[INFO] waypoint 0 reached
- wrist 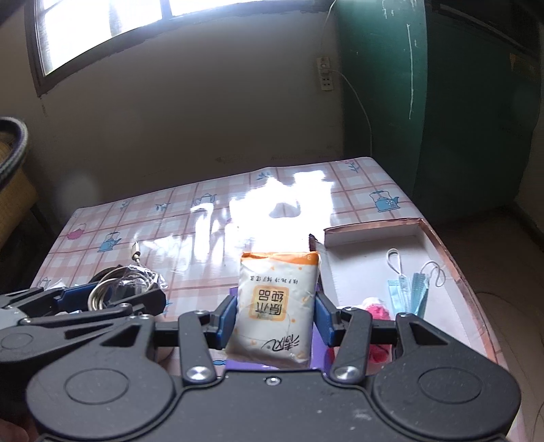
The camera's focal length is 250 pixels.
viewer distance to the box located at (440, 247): 12.5in
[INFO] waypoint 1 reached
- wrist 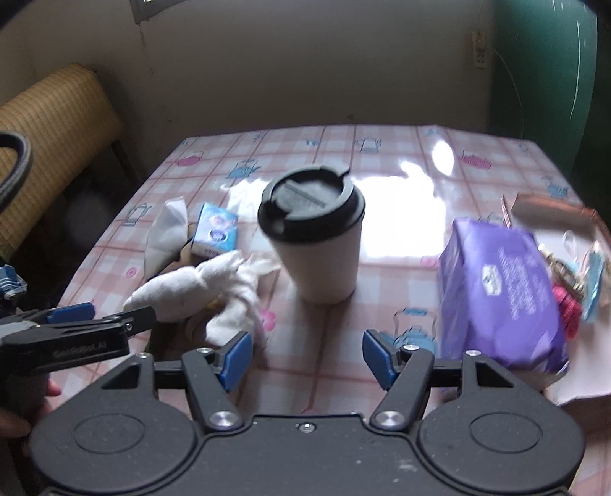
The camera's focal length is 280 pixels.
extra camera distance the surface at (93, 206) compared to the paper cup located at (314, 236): 37.9in
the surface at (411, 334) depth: 9.9in
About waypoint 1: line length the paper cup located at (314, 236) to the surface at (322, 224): 0.4in
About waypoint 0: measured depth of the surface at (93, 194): 42.4in
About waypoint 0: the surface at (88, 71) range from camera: 27.2in
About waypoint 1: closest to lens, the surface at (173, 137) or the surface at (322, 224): the surface at (322, 224)
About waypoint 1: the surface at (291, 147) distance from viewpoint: 20.4in
